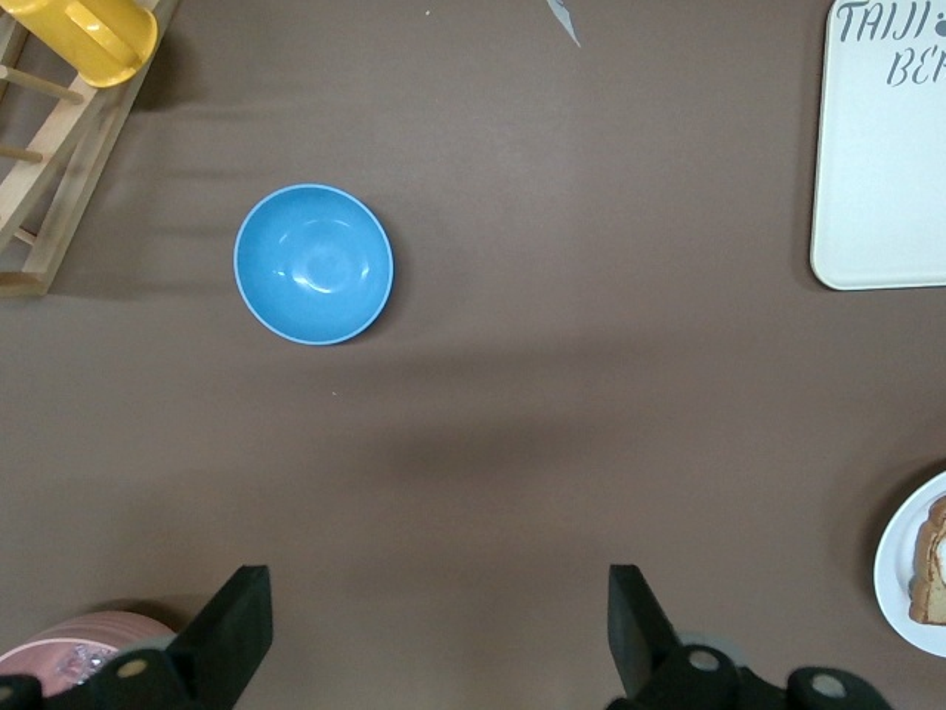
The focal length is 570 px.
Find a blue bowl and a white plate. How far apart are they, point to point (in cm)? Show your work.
Blue bowl: pixel (314, 262), depth ~ 51.9 cm
White plate: pixel (897, 543), depth ~ 58.1 cm
Difference across the image ~ 64.2 cm
Depth difference = 58.1 - 51.9 = 6.2 cm
Distance = sqrt(difference across the image**2 + depth difference**2) = sqrt(64.2**2 + 6.2**2) = 64.5 cm
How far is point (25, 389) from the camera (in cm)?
55.2
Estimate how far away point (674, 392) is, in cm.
55.8
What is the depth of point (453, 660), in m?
0.61
